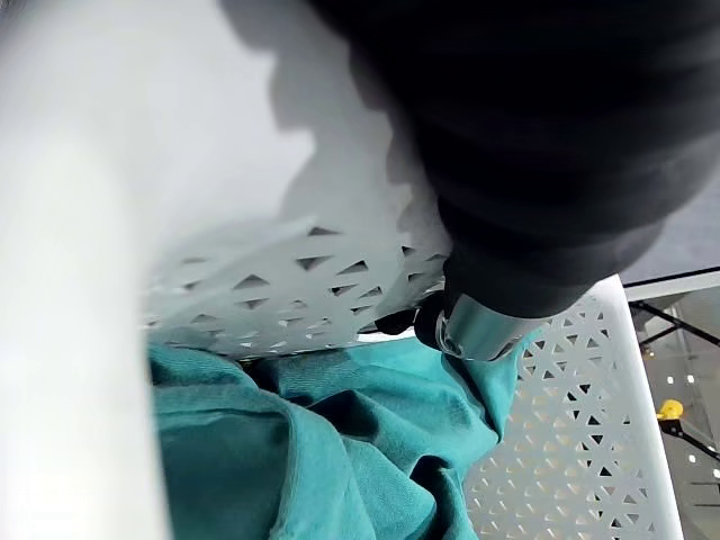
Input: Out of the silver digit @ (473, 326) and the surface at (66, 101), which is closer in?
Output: surface at (66, 101)
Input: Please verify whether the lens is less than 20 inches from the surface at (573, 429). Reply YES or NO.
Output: YES.
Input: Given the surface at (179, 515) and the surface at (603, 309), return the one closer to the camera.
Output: surface at (179, 515)
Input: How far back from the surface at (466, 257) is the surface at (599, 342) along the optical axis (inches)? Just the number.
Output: 5.1
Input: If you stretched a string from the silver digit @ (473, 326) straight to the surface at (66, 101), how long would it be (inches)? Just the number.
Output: 3.3
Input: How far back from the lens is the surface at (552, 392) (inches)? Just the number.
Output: 8.3
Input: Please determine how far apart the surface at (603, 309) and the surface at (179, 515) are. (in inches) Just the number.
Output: 8.6
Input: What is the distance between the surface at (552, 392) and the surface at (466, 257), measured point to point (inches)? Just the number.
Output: 7.3
